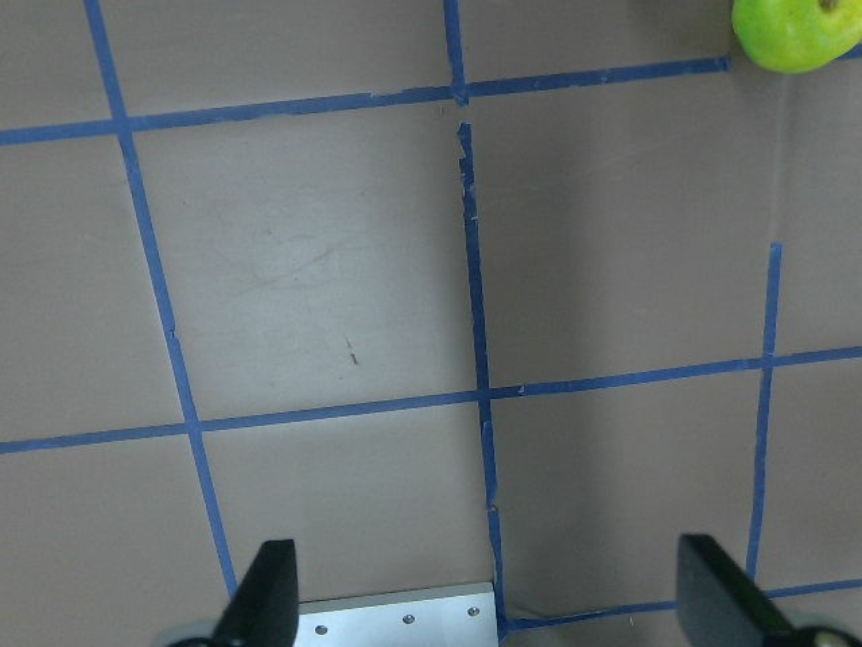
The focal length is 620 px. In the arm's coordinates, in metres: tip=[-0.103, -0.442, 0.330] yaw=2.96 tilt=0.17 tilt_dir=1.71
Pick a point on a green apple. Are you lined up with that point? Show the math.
Green apple: pixel (791, 37)
Spot straight below the gripper: (428, 281)
Gap right in the image ≈ 0.228 m
Gap up in the image ≈ 0.161 m
Image right, in the arm's axes = (cos(yaw), sin(yaw)) = (cos(2.96), sin(2.96)) = (-0.984, 0.181)
Image up, in the arm's axes = (-sin(yaw), cos(yaw)) = (-0.181, -0.984)
Move = gap right * image right + gap up * image up = 0.228 * (-0.984, 0.181) + 0.161 * (-0.181, -0.984) = (-0.253, -0.117) m
Goal = tip + move = (-0.103, -0.442) + (-0.253, -0.117) = (-0.356, -0.559) m
Length of the move = sqrt((-0.253)^2 + (-0.117)^2) = 0.279 m
Lined up (within 0.02 m)? 0.279 >= 0.02, so no
